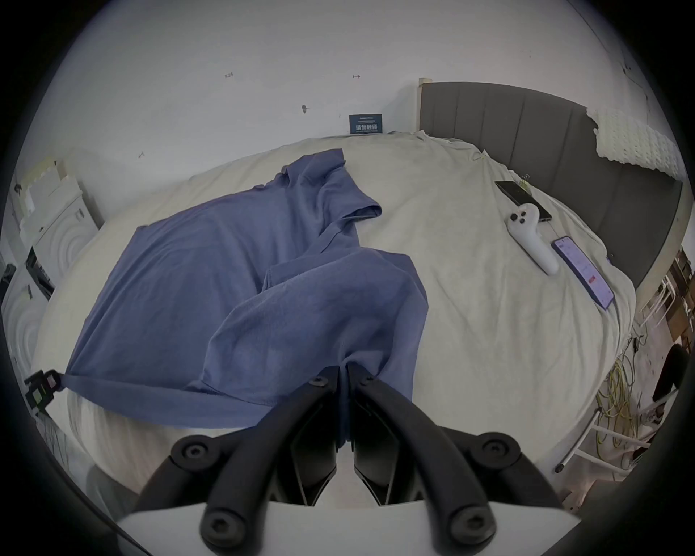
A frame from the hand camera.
1. The point at (358, 368) and the point at (178, 317): which one is nearer to the camera?
The point at (358, 368)
2. Say the depth of the point at (374, 169). Give it in centimeters.
44.3 centimeters
3. Could you work out the distance between the point at (353, 121) and the point at (481, 241) in centimeters?
98.3 centimeters
4. What's farther from the viewpoint: the point at (481, 241) or the point at (237, 142)?
The point at (237, 142)
5. Which is at less depth: the point at (353, 121) or the point at (176, 300)?
The point at (176, 300)
